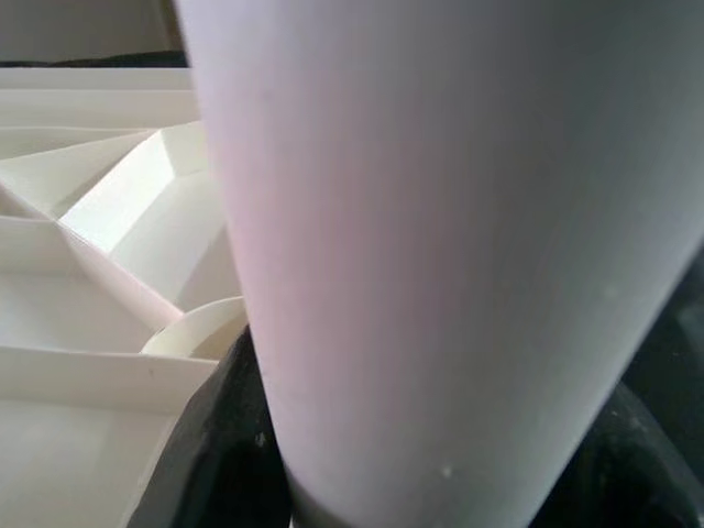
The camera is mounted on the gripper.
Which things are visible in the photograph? A pale tapered object, a white compartmented item and black gripper parts.
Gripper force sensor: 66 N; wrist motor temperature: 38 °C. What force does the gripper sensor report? 66 N
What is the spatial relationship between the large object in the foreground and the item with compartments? The large pale tapered object is in front of and to the right of the white compartmented item.
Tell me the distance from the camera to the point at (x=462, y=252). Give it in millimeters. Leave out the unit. 45
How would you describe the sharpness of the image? Soft and slightly blurry.
